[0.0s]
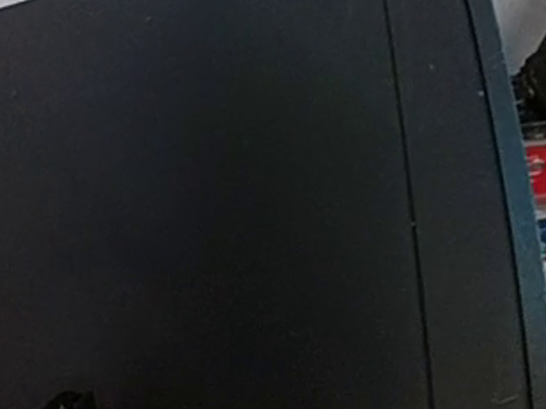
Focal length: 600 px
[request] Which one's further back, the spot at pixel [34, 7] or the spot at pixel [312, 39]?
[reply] I think the spot at pixel [34, 7].
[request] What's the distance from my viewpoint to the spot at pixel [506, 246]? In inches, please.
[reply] That's 3.7 inches.
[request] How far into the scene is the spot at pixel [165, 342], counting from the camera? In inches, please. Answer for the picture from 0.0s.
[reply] 4.2 inches from the camera.
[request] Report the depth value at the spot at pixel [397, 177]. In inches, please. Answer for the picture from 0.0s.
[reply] The depth is 4.0 inches.
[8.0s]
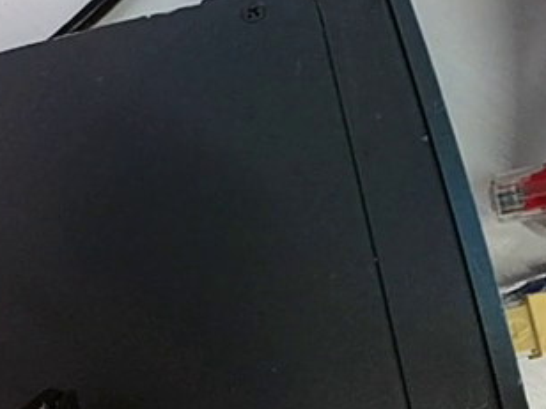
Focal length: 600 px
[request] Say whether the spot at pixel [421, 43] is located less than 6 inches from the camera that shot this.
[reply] yes
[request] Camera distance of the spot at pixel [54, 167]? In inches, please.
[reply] It's 4.9 inches away.
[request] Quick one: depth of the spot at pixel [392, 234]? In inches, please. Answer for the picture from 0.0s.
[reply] Estimated at 3.9 inches.
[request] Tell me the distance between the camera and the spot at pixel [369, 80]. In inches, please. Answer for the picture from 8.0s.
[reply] It's roughly 4.7 inches from the lens.
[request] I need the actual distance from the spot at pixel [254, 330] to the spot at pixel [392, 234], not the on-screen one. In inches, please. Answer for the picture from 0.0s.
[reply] Around 1.1 inches, point to point.
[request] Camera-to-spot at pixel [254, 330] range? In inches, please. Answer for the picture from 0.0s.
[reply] Roughly 4.0 inches.
